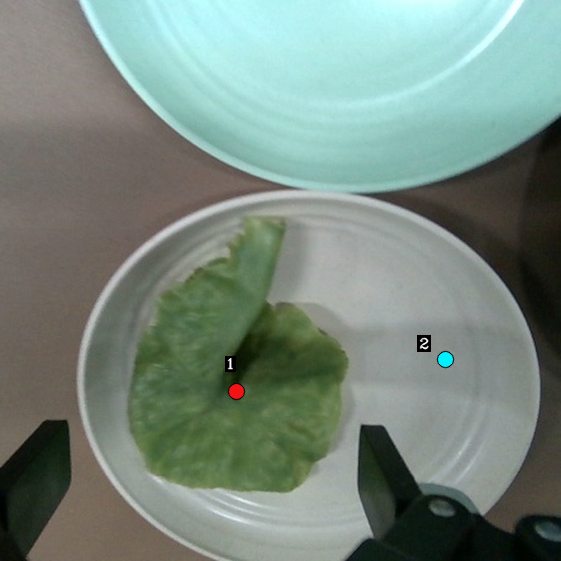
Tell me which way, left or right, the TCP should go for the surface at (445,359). Horizontally, the surface at (445,359) is offset from the gripper to the right.
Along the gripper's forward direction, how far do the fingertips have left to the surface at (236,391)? Looking down the gripper's axis, the fingertips are behind the surface at (236,391) by 2.4 inches.
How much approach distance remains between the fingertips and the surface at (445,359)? The remaining forward travel before the fingers are even with the surface at (445,359) is 2.2 inches.
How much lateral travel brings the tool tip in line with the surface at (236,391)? I need to move sideways to line up with the surface at (236,391), and the move is 0.2 inches right.
